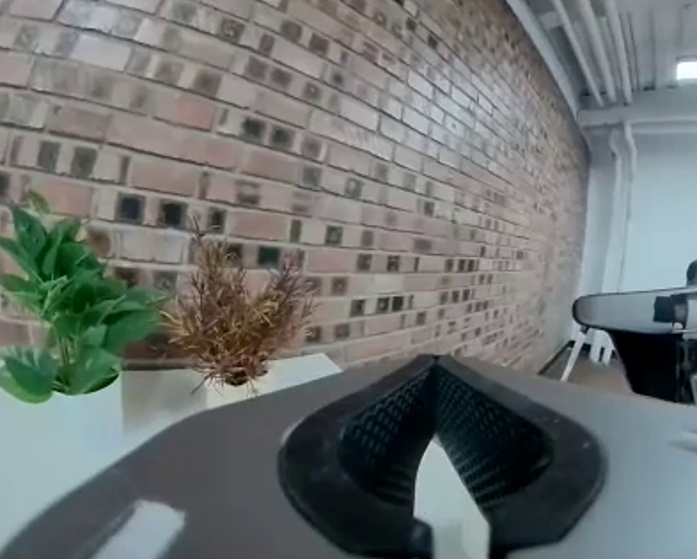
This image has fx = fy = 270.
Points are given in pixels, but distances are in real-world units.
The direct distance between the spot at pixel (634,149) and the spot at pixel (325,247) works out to 118 inches.
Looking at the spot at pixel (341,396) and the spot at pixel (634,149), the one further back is the spot at pixel (634,149).
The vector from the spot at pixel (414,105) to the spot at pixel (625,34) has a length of 91 inches.
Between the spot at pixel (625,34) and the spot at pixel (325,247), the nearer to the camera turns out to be the spot at pixel (325,247).
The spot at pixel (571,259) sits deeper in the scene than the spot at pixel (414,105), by 51 inches.
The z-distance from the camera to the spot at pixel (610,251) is 70 inches.
